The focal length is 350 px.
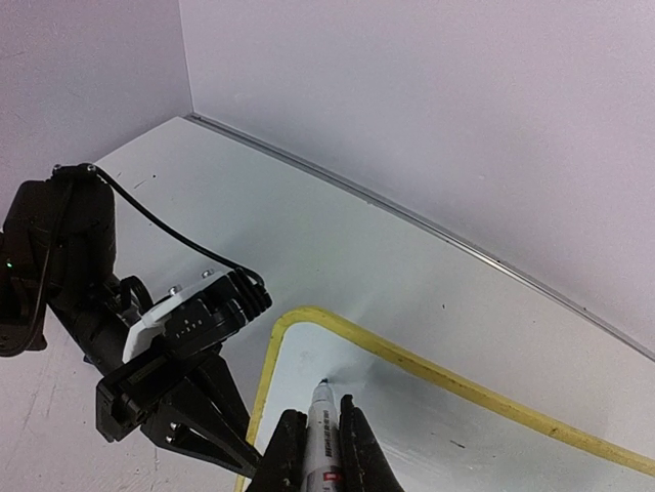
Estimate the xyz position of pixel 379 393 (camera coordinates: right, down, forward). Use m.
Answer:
(0.024, 0.060, 0.133)

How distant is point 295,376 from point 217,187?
427mm

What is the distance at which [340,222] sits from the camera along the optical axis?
480 mm

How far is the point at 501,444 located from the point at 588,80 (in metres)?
0.353

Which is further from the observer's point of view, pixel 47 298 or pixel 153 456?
pixel 153 456

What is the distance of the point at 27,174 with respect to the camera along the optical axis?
490 millimetres

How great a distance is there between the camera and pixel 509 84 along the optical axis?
1.066 ft

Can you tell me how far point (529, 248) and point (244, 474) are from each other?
16.89 inches

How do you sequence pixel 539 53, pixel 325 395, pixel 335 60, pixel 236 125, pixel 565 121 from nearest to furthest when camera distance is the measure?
pixel 325 395 → pixel 539 53 → pixel 565 121 → pixel 335 60 → pixel 236 125

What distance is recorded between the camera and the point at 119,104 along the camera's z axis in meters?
0.595

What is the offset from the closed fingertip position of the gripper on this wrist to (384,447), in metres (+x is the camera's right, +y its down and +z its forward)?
(0.027, 0.039, 0.045)

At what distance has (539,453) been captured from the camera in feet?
0.345

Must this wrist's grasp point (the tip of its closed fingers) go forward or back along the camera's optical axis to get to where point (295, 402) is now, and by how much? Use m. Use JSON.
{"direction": "forward", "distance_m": 0.063}

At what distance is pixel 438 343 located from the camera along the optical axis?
0.358m

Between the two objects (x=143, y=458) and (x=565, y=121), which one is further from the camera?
(x=565, y=121)

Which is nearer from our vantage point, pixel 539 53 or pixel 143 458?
pixel 143 458

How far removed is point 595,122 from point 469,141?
16.0 cm

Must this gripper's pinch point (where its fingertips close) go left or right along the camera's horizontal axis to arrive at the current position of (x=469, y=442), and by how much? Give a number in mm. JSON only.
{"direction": "right", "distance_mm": 58}

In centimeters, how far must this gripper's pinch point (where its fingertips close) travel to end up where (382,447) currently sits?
6.6

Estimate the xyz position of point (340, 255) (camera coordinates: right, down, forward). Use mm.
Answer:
(26, 12, 439)

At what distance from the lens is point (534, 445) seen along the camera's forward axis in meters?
0.106

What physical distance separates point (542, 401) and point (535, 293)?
152mm

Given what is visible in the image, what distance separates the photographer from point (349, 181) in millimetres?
562

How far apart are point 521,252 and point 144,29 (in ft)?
2.508

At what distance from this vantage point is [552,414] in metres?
0.296

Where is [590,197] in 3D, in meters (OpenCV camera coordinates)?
(0.316, -0.057, 0.327)

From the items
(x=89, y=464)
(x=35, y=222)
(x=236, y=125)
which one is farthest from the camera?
(x=236, y=125)
